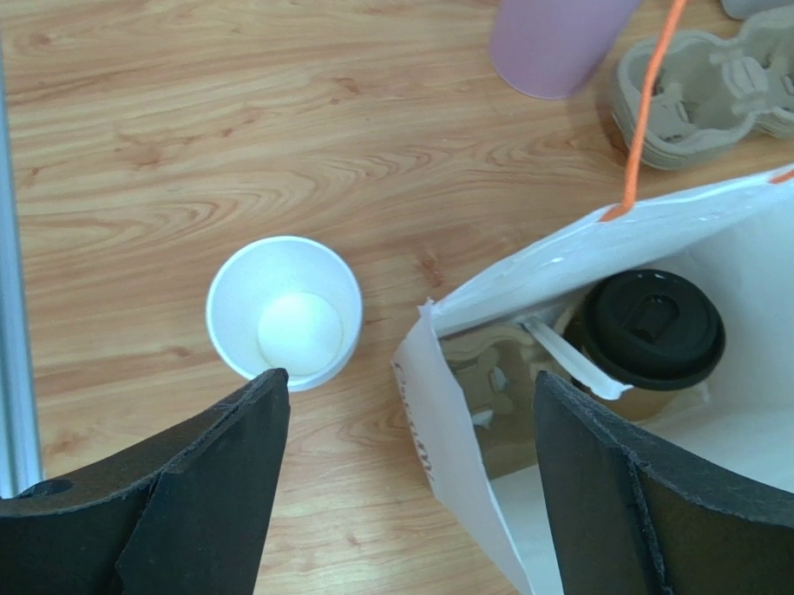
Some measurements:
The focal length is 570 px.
Do we move right or left to line up with the cardboard tray near <497, 371>?
Answer:
right
Do we move right or left to line up with the coffee near <646, 328>?
Answer:
right
What's the distance from my viewpoint to the cardboard tray near <497, 371> (centimetres)?
Answer:
approx. 44.1 cm
